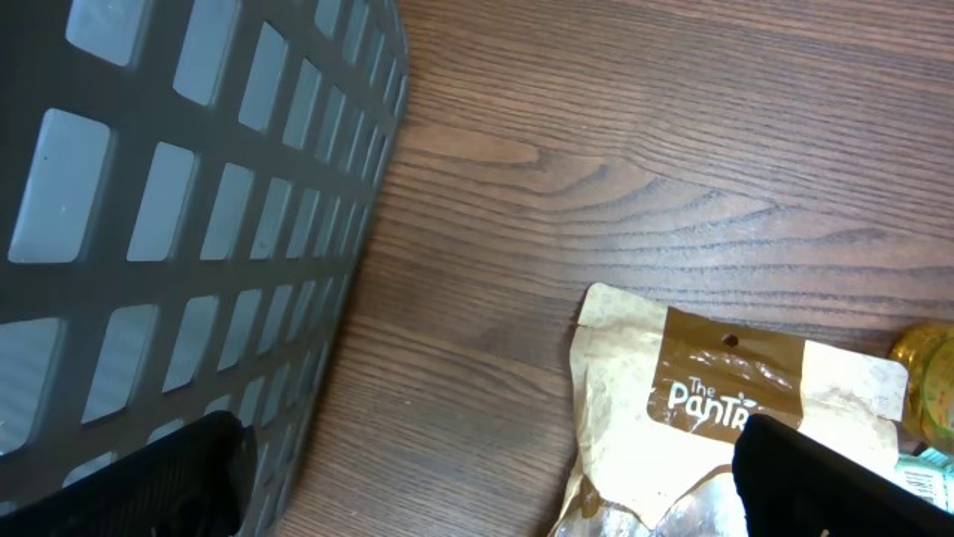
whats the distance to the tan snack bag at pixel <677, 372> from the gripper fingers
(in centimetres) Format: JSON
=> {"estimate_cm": 17.7}
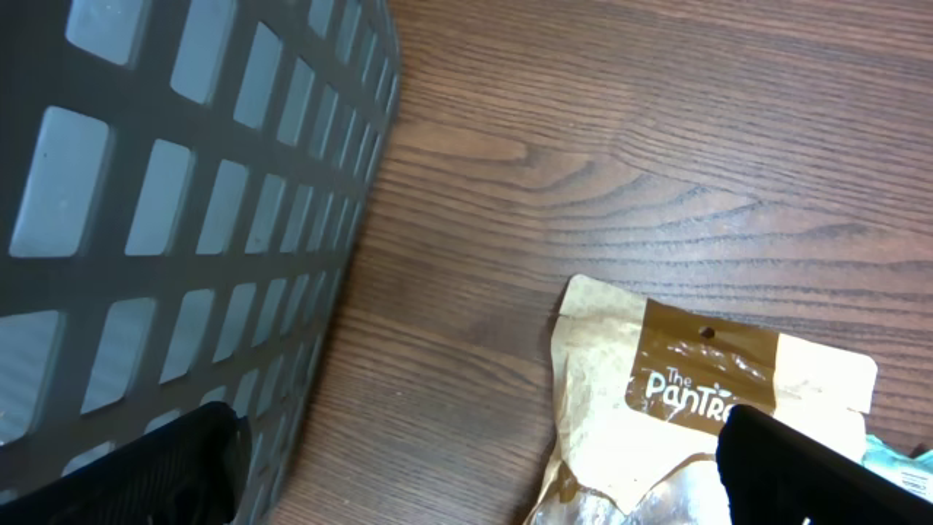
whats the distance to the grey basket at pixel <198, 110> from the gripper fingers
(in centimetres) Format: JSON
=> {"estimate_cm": 9.5}
